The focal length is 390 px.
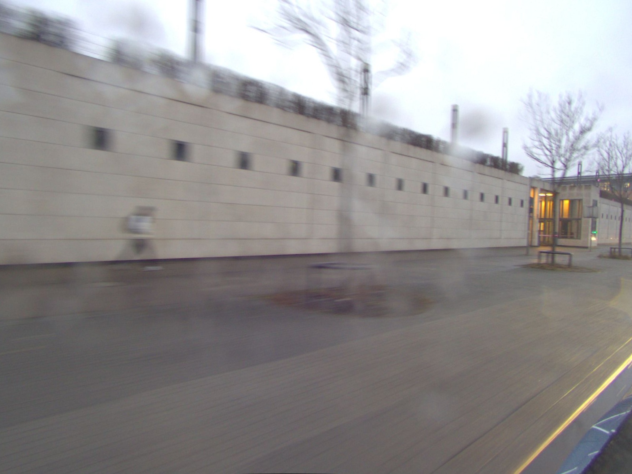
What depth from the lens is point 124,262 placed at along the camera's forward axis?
997cm

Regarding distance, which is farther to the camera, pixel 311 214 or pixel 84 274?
pixel 311 214

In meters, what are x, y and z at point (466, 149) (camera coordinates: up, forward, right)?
(5.49, 26.22, 9.77)

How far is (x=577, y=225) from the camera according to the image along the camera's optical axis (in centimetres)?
4253

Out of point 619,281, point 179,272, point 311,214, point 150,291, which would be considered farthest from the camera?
point 311,214

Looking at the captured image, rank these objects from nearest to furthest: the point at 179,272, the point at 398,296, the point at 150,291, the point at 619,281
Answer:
the point at 150,291, the point at 398,296, the point at 179,272, the point at 619,281

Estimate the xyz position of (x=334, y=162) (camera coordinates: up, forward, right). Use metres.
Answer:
(3.11, 17.01, 0.78)

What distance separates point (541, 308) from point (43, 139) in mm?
11961

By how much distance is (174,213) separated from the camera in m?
12.1

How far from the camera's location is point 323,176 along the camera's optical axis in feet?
54.3

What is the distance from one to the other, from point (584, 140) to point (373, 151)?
8.09 meters

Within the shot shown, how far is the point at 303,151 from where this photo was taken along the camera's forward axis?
15731mm

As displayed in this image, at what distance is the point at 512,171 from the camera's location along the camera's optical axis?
98.6 ft

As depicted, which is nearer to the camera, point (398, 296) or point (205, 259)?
point (398, 296)

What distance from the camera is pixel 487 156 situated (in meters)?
28.3

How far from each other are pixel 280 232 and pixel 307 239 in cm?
143

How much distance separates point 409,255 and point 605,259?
39.1 ft

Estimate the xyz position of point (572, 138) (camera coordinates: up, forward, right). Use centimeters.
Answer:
(360, 1556, 972)

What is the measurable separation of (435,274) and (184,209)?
7.95m

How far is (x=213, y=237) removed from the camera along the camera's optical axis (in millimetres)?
13021

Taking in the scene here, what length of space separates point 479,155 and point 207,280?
77.0 feet

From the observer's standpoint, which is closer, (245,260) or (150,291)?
(150,291)

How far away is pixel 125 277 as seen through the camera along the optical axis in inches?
342
